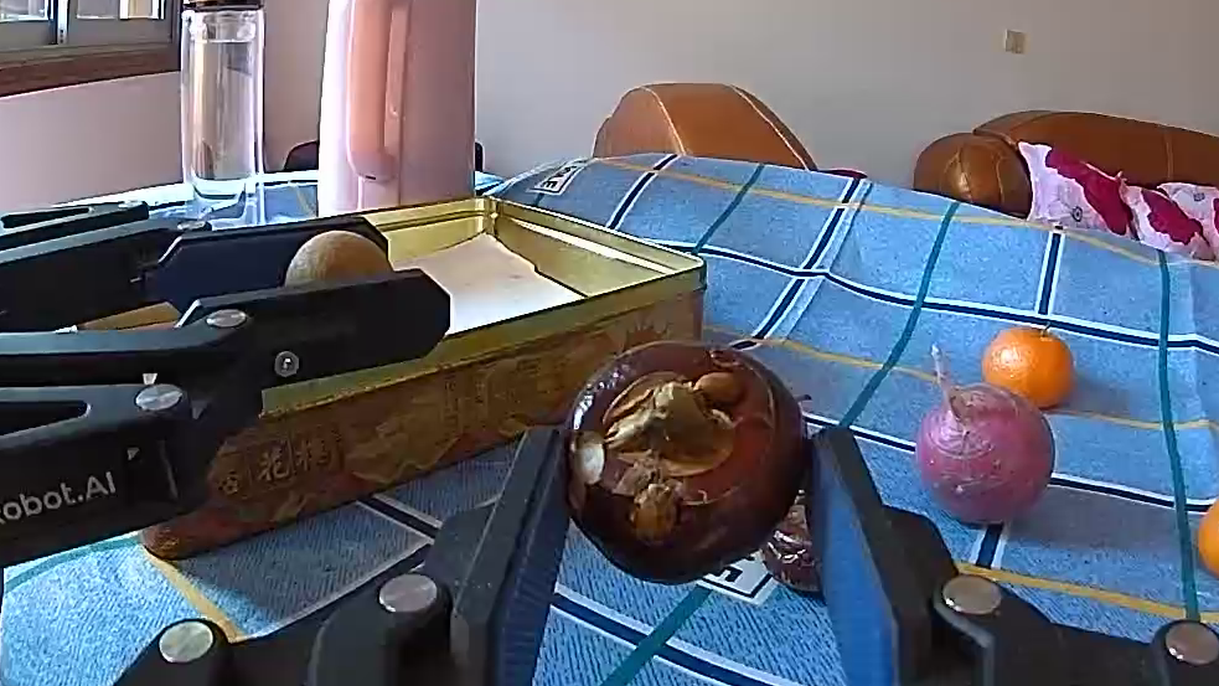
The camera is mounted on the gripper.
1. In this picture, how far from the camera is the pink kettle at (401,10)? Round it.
51 cm from the camera.
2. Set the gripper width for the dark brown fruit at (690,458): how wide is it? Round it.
Looks like 4 cm.
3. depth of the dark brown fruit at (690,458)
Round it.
The depth is 11 cm.
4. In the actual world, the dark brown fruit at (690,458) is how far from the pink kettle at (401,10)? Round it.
Straight line: 49 cm.
